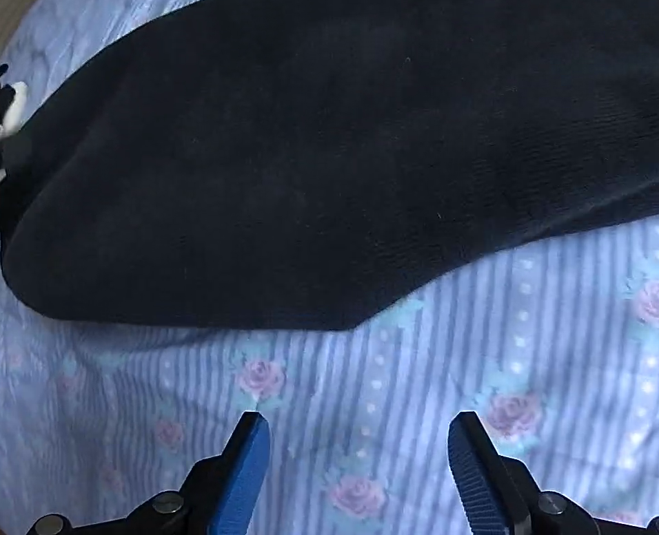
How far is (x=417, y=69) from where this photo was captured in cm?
13.9

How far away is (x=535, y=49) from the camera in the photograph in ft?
0.40

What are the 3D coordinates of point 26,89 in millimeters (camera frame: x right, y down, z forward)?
(-361, -220, 381)

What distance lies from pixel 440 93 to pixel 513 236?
54 mm

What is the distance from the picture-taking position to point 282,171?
0.15 metres

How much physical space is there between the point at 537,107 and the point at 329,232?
0.262 feet

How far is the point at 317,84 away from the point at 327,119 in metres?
0.02

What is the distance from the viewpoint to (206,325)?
176 millimetres

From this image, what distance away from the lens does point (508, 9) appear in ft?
0.42

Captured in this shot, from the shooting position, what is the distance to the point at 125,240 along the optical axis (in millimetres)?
177

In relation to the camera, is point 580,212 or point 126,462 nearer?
point 580,212

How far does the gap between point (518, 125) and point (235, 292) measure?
11.7 centimetres

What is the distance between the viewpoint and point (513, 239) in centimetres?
12.8

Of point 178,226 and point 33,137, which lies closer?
point 178,226

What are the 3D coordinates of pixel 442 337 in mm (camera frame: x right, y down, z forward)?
(38, 23, 139)

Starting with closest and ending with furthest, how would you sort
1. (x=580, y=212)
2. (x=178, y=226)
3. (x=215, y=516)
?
(x=215, y=516) < (x=580, y=212) < (x=178, y=226)

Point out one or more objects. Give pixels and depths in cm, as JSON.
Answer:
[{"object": "pants", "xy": [420, 122], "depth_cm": 13.4}]

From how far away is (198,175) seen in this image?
16.8cm
